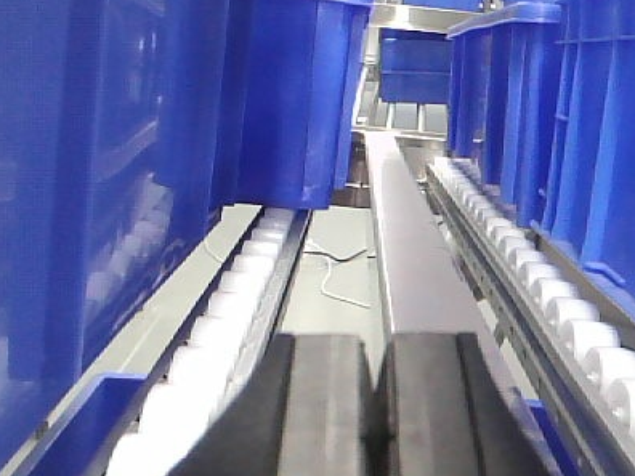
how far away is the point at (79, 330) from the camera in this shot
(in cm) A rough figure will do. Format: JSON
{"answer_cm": 25}
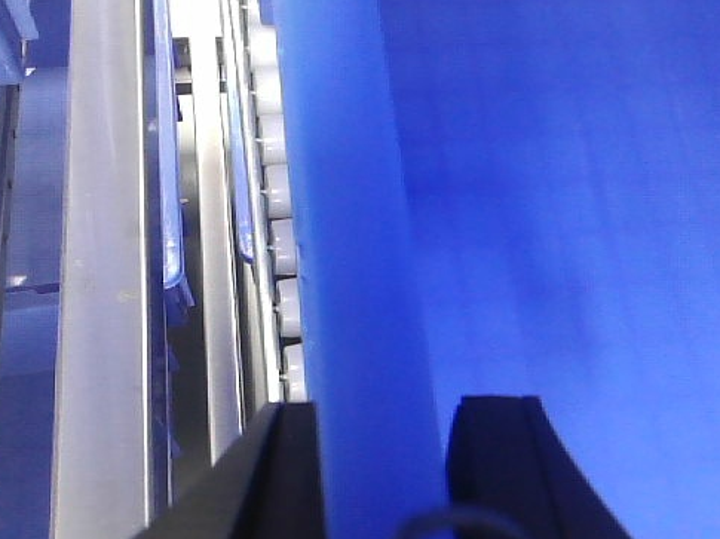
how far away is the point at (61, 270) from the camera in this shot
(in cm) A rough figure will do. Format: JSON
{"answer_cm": 35}
